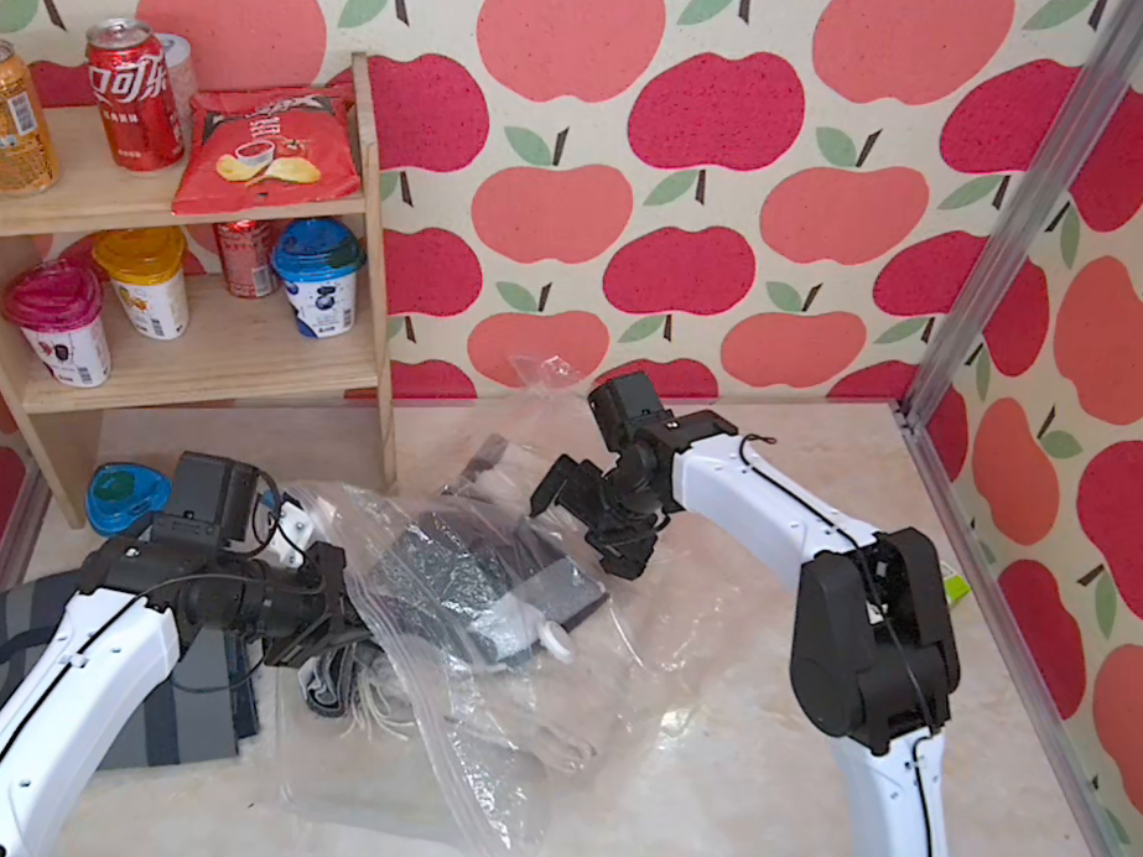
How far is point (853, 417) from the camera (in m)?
1.23
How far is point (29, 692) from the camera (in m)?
0.50
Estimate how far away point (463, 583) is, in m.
0.84
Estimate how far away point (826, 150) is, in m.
1.00
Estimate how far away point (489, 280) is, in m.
1.12
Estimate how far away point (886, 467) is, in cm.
116.6
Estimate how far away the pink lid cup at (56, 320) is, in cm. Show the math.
True size: about 8.4 cm
Endpoints: (12, 324), (101, 317)
Size in the image = sqrt((101 - 12)^2 + (324 - 317)^2) = 89 px
Focal length: about 910 px
Distance = focal length * true size / size in the image = 910 * 8.4 / 89 = 85.9 cm
